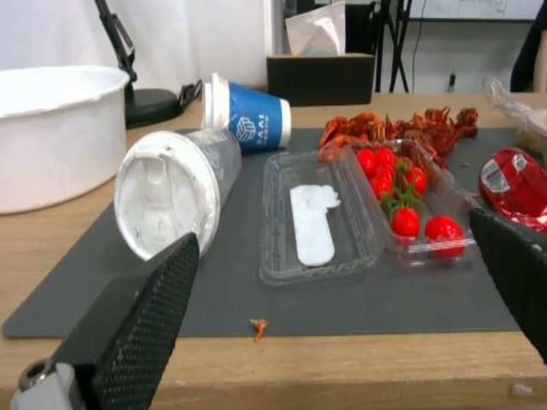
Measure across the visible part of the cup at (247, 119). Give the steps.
Actual span ≈ 12.8 cm
Edge pixels: (203, 103), (290, 135)
Span in pixels = sqrt((290 - 203)^2 + (135 - 103)^2) = 93 px
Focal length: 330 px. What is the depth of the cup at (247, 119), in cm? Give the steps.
Distance = focal length * actual span / span in pixels = 330 * 12.8 / 93 = 45.4 cm
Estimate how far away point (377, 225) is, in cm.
29.3
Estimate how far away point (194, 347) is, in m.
0.23
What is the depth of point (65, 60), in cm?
75.5
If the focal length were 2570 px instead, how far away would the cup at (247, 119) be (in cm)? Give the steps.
Distance = focal length * actual span / span in pixels = 2570 * 12.8 / 93 = 353.7 cm
